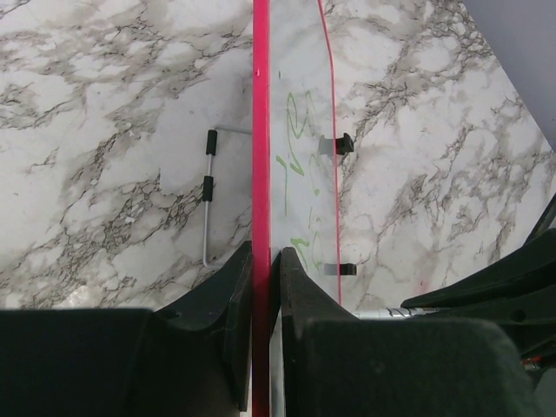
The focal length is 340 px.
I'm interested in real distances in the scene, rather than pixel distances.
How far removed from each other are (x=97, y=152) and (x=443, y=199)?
44.9cm

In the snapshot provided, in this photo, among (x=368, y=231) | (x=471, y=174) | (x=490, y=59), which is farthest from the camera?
(x=490, y=59)

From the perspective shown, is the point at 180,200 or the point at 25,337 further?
the point at 180,200

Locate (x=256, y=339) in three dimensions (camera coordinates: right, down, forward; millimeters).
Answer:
(-8, 41, 110)

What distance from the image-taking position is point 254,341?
0.359 ft

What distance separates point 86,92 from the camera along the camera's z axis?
325 mm

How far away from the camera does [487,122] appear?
1.841ft

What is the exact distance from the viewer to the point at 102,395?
3.1 centimetres

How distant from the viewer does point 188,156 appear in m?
0.356

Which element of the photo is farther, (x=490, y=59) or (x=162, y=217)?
(x=490, y=59)

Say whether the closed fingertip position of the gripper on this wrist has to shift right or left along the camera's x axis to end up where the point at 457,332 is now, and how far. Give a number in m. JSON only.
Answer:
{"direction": "right", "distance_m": 0.023}

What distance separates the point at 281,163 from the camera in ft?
0.517

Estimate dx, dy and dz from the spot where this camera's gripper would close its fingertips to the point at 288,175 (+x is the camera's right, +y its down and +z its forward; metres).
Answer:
(0.011, -0.037, 0.020)

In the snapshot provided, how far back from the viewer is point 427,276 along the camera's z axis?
1.515 feet

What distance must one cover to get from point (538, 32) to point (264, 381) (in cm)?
71.5

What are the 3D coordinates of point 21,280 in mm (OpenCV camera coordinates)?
(-219, 57, 285)

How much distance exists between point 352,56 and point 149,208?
335mm

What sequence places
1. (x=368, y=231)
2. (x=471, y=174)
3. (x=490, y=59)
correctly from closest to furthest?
(x=368, y=231), (x=471, y=174), (x=490, y=59)

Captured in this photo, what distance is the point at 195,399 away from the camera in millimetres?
59

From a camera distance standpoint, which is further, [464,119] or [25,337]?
[464,119]

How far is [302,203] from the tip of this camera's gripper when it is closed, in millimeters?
56

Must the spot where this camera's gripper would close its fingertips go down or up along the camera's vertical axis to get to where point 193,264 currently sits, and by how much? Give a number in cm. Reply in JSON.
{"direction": "down", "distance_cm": 3.3}

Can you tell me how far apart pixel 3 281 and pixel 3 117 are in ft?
0.465

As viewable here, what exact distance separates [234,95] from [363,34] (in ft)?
0.744

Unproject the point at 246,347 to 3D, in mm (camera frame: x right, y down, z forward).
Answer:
(-11, 45, 112)

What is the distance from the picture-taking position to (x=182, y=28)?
37.2 centimetres

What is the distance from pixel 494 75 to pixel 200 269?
0.596 metres
